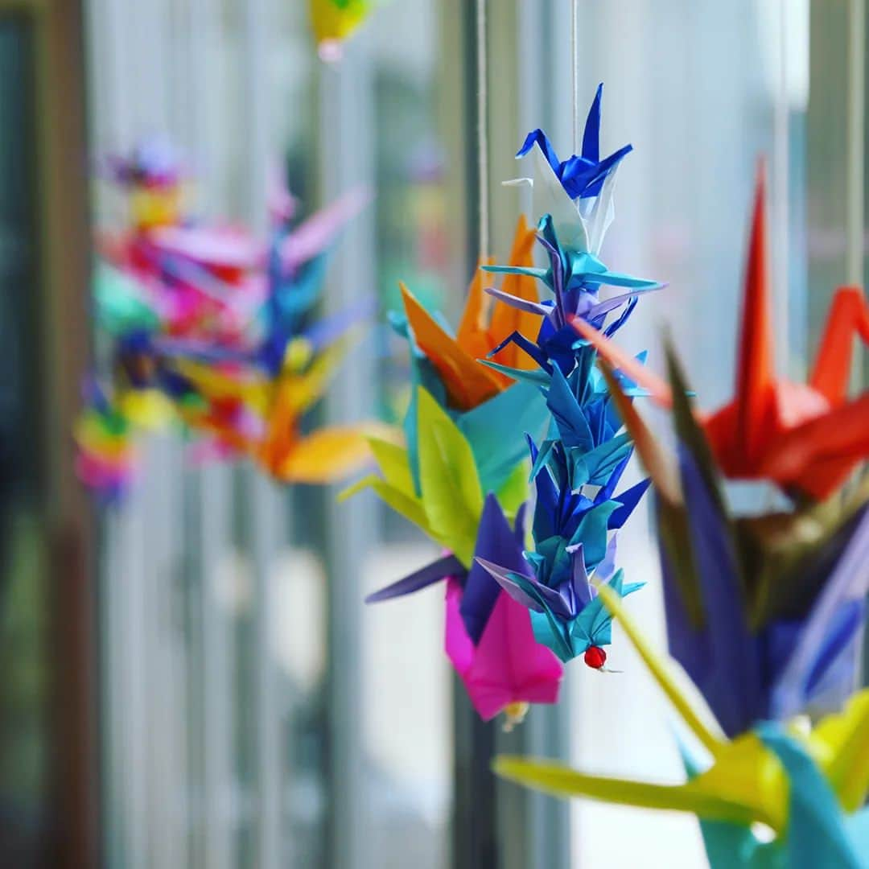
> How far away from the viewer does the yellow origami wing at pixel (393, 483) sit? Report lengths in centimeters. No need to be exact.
It's about 62cm away.
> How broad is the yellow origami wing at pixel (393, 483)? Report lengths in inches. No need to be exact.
I'd say 1in.
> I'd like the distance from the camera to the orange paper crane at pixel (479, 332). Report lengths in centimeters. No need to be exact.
60cm or so.
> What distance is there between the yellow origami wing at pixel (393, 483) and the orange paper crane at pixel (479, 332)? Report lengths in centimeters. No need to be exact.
Best guess: 6cm.
